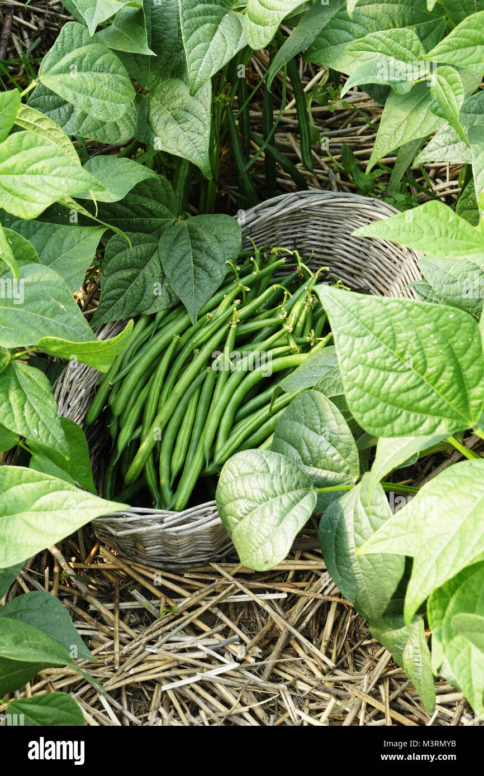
Which measures more along its longest side: the pile of green beans located at (207, 379) or the green bean located at (173, 403)?
The pile of green beans.
Where along the depth axis is the wicker basket located at (266, 228), counting from the camera? No need to be exact.
78 centimeters.
Confirm or deny: the wicker basket located at (266, 228) is wider than 80 centimeters. Answer yes or no.
No.
is the green bean located at (173, 403) over 2 centimeters wide
Answer yes or no.
No.
